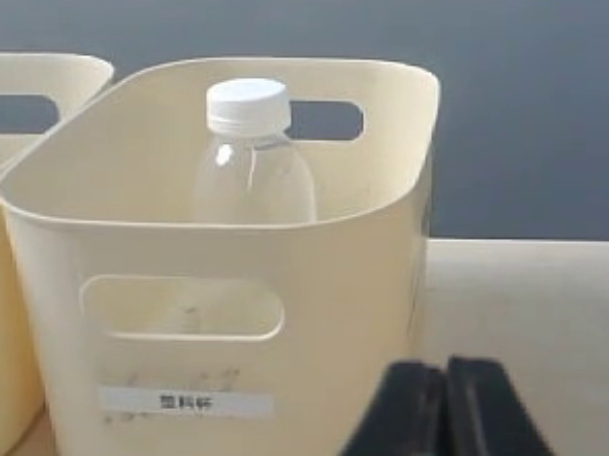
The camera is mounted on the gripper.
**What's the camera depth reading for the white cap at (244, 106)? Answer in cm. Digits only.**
48.5

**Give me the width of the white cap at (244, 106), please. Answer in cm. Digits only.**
3.9

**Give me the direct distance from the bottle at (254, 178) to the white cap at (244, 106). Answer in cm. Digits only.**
3.8

